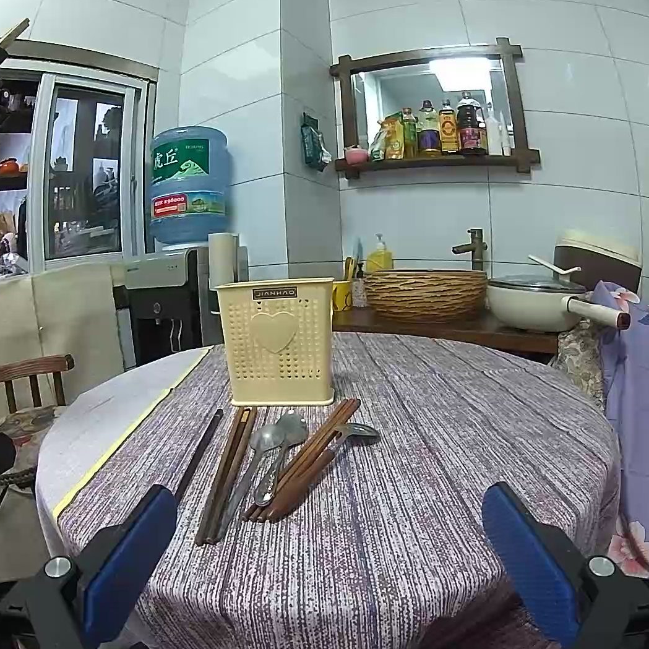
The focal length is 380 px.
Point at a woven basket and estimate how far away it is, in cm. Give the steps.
Pixel: (401, 292)
Opposite edges: (425, 318), (426, 269)
Size in the image = √((426 - 425)² + (318 - 269)²) = 49 px
True size ≈ 13.2 cm
Depth = focal length × true size / size in the image = 380 × 13.2 / 49 = 102.4 cm
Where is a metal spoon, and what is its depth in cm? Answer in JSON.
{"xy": [297, 432], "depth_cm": 38.2}
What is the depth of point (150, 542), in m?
0.09
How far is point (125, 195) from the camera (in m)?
1.10
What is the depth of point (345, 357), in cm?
69.8
